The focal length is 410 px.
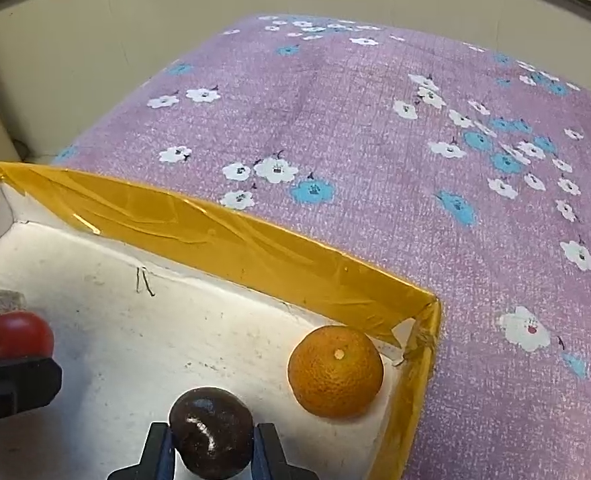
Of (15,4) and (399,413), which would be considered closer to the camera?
(399,413)

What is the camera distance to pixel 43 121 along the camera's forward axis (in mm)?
1553

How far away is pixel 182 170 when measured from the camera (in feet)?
0.809

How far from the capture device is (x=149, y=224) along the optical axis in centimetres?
16.8

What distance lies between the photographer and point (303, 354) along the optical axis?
0.130 metres

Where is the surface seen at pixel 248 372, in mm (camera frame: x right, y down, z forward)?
(-17, 49, 147)

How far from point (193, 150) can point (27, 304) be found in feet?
0.475

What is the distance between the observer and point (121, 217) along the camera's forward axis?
172 millimetres

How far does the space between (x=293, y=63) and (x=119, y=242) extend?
0.827 feet

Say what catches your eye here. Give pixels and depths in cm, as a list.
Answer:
- orange [335, 371]: 12.3 cm
- purple flowered cloth [513, 257]: 20.0 cm
- dark brown round fruit [211, 433]: 9.9 cm

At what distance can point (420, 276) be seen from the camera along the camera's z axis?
0.188m

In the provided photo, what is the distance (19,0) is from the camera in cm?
111.0

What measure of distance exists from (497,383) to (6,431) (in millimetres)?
201

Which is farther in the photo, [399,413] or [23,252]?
[23,252]

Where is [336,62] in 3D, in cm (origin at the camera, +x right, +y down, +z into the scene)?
(4.3, -16.0, 34.7)

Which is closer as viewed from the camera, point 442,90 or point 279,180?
point 279,180

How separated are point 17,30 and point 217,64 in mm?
1457

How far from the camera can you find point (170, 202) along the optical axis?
157 mm
